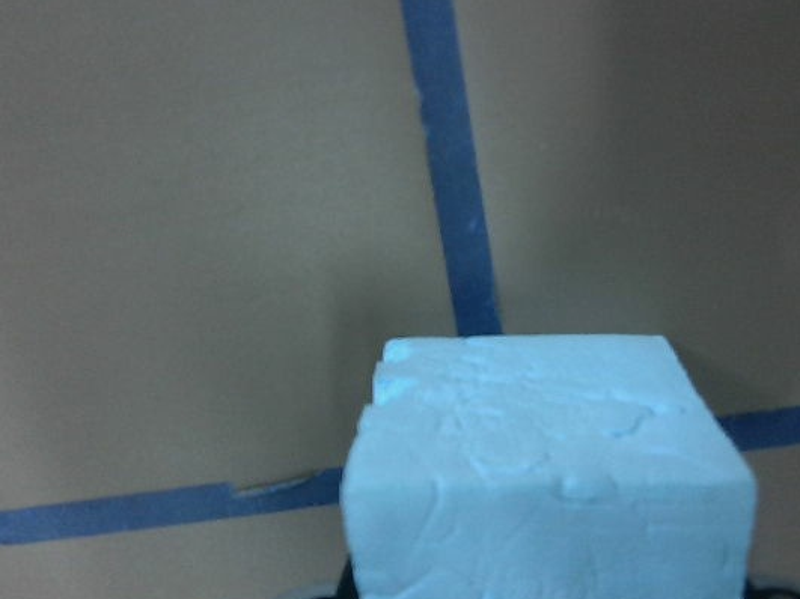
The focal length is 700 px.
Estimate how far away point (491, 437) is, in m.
0.114
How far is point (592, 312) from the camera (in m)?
0.151
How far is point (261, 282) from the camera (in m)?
0.150
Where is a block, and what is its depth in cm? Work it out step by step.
Position in the image: (549, 491)
Edges: (342, 490), (754, 490)
Apparent size = 754 - 342 = 412 px
Real size ≈ 6.1 cm
Depth = focal length * real size / apparent size = 700 * 6.1 / 412 = 10.4 cm
